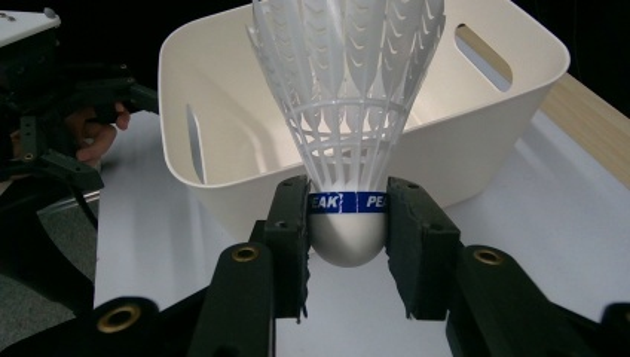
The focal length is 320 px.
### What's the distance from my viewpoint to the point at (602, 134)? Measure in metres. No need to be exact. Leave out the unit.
0.33

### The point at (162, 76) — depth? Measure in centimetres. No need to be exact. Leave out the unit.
24

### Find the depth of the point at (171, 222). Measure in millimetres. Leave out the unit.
336

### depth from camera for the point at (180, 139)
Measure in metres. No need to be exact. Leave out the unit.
0.22

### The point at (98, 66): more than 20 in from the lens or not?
no

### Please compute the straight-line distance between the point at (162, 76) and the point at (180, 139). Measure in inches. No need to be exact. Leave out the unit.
2

